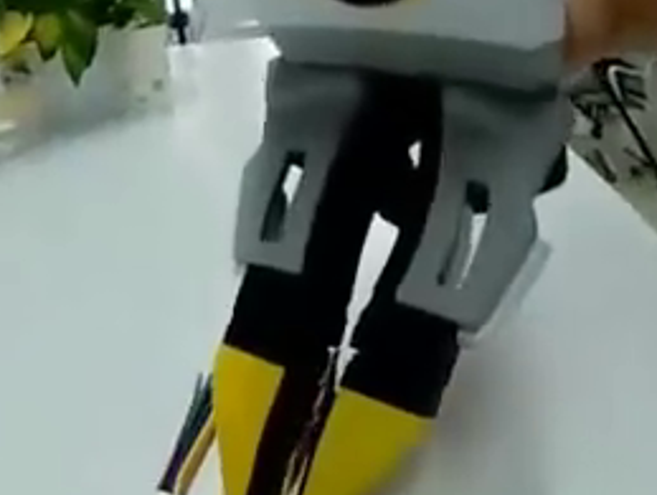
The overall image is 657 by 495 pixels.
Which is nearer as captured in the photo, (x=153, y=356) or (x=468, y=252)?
(x=468, y=252)

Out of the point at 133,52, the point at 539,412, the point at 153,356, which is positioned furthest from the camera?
the point at 133,52

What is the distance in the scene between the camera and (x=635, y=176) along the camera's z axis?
3031mm

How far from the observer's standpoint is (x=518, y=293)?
0.121 m

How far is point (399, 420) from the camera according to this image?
0.117 meters

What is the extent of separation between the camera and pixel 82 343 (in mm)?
211

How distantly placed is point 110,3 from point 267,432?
63.8 cm

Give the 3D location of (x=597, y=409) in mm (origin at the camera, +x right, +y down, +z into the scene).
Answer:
(100, 54, 173)

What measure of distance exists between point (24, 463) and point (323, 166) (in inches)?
5.38

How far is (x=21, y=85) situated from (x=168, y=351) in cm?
55.4

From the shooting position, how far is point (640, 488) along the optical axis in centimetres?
13.9

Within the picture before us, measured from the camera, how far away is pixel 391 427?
11.7 centimetres

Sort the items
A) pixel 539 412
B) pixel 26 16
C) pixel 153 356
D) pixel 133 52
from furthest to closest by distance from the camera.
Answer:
pixel 133 52, pixel 26 16, pixel 153 356, pixel 539 412

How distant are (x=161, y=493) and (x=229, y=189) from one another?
0.264 m

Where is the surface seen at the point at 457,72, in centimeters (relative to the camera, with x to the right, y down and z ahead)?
(3.2, -4.4, 12.5)

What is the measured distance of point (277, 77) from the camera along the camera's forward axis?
0.495ft

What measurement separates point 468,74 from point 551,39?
1.08 inches

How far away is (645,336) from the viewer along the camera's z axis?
213mm

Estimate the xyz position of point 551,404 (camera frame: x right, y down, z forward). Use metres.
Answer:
(0.082, 0.053, 0.176)

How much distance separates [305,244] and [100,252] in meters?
0.197

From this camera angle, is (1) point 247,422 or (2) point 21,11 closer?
(1) point 247,422

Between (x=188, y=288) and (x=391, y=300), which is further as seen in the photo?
(x=188, y=288)

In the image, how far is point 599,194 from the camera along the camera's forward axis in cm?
37.5
